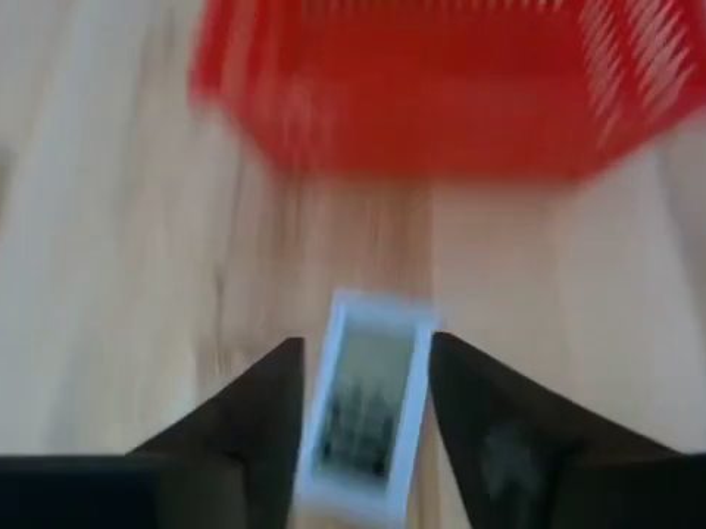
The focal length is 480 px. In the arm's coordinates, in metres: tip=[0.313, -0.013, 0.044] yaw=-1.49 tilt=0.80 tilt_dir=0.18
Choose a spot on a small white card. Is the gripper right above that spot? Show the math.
Small white card: at (365, 404)
Going straight down, the gripper lands at: (376, 388)
Error right in the picture ≈ -0.003 m
Error up in the picture ≈ -0.005 m
Picture right, in the arm's axes = (cos(yaw), sin(yaw)) = (cos(-1.49), sin(-1.49)) = (0.081, -0.997)
Picture up, in the arm's axes = (-sin(yaw), cos(yaw)) = (0.997, 0.081)
Move = error right × picture right + error up × picture up = -0.003 × (0.081, -0.997) + (-0.005) × (0.997, 0.081) = (-0.005, 0.003) m
Target = tip + move = (0.313, -0.013) + (-0.005, 0.003) = (0.308, -0.010) m
Distance to move = √((-0.005)² + 0.003²) = 0.006 m
Lined up (within 0.02 m)? 0.006 < 0.02, so yes
